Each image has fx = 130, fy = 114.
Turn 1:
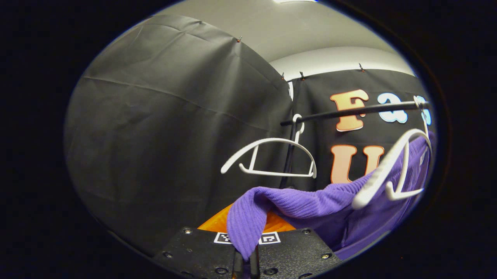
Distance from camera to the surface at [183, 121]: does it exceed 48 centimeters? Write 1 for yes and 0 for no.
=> 0
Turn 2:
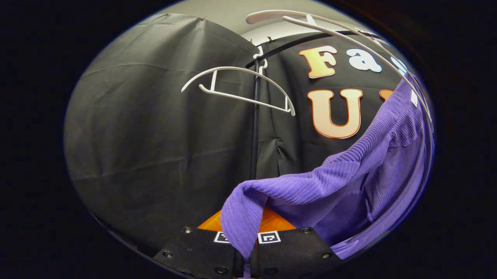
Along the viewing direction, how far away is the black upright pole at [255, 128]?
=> about 32.5 centimeters
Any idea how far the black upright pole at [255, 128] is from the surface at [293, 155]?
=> about 57.8 centimeters
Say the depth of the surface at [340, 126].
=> about 51.8 centimeters
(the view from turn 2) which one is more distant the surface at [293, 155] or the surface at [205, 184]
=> the surface at [293, 155]
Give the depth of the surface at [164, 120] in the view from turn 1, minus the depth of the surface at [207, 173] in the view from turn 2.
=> -15.5 centimeters
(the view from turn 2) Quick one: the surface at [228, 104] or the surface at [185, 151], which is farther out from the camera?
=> the surface at [228, 104]
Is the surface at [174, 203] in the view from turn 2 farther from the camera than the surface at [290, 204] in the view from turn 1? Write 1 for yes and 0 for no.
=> 1
